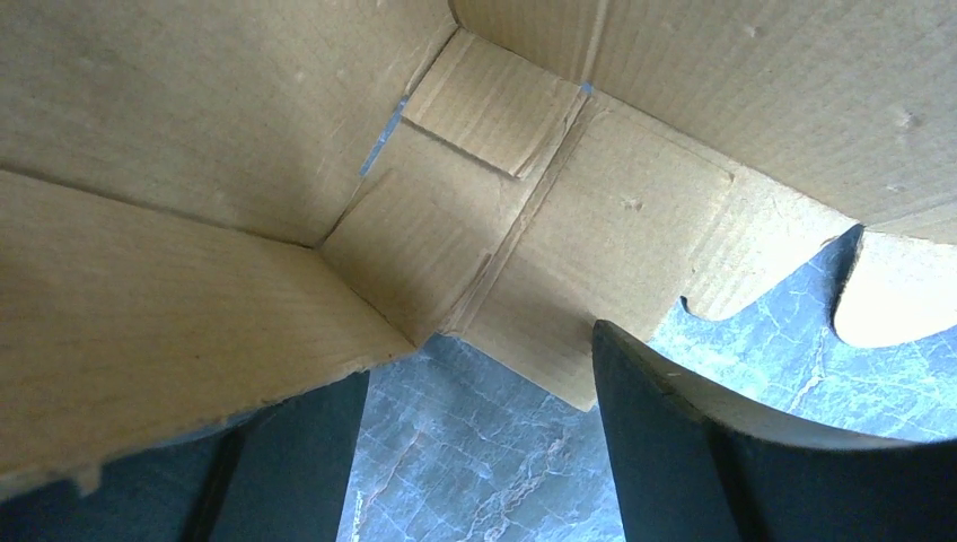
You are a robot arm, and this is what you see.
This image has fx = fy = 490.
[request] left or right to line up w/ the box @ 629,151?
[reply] That's right.
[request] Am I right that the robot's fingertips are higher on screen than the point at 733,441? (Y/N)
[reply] Y.
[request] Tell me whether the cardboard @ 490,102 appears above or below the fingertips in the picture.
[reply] The cardboard @ 490,102 appears above the fingertips in the picture.
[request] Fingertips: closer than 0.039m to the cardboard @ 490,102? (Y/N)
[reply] N
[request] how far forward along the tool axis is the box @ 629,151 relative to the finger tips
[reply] Something like 0.046m.
